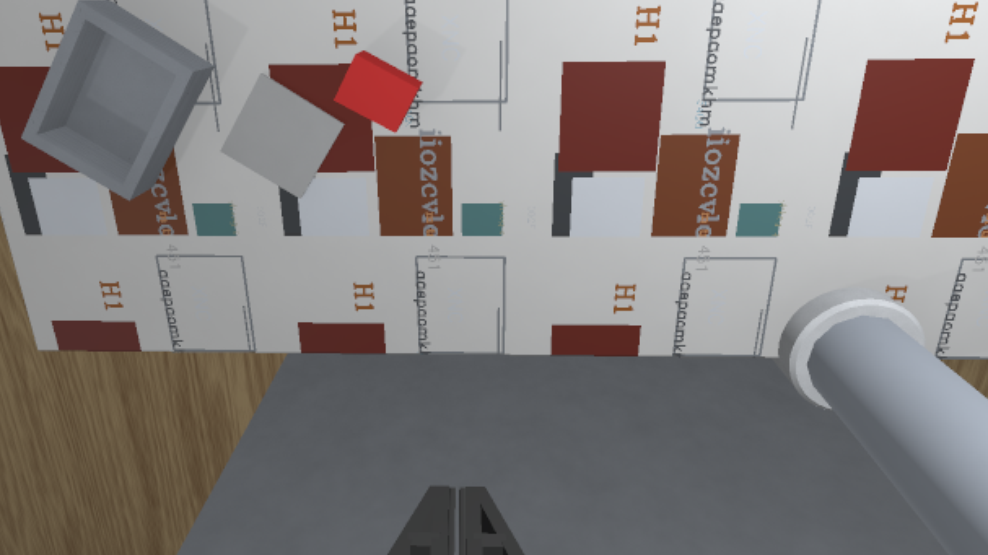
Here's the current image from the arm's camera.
Q1. In this picture, the tray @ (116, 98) is left of the gripper or right?
[1] left [2] right
A1. 1

Q2. Is the arm lined up on the block @ (378, 90), give or take 41 mm?
[1] Yes [2] No
A2. 2

Q3. lateral/vertical alignment correction for the tile @ (282, 135)
[1] right 117 mm, up 14 mm [2] left 117 mm, up 14 mm
A3. 2

Q4. How far do the fingertips need to slide left or right to match up with pixel (515, 157)?
[1] left 35 mm [2] right 35 mm
A4. 2

Q5. How far away from the fingertips is pixel (340, 204)?
[1] 312 mm [2] 572 mm
A5. 1

